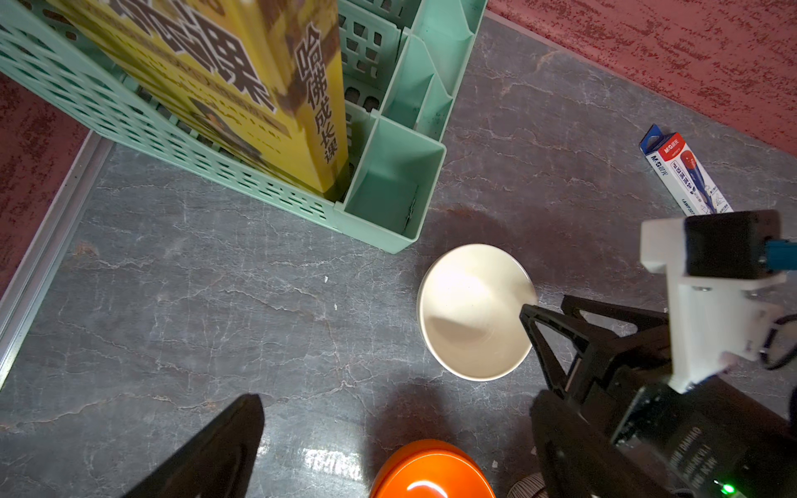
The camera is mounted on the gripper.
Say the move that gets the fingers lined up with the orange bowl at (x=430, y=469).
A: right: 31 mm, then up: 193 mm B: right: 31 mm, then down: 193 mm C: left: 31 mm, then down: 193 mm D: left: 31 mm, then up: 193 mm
B: right: 31 mm, then down: 193 mm
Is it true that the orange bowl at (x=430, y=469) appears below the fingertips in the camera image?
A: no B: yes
B: yes
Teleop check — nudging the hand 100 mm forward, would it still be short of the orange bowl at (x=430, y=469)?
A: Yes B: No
B: No
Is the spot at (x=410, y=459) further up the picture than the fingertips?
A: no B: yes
A: no
